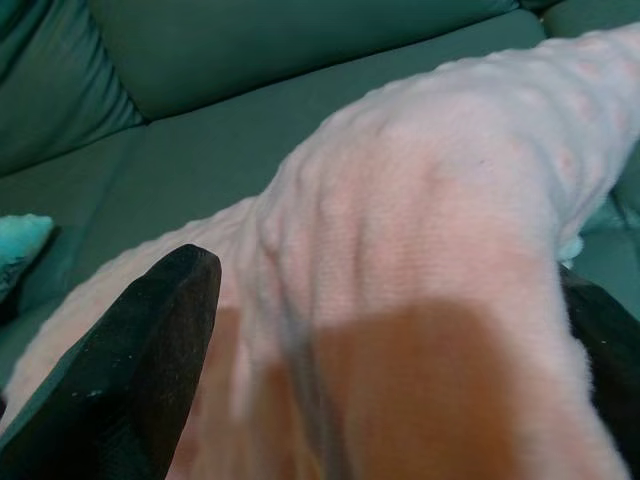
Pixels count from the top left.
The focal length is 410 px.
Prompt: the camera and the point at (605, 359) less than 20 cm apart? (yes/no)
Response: yes

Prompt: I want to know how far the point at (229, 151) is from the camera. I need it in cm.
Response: Its depth is about 48.0 cm.

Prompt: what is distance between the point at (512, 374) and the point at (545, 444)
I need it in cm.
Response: approx 1.1 cm

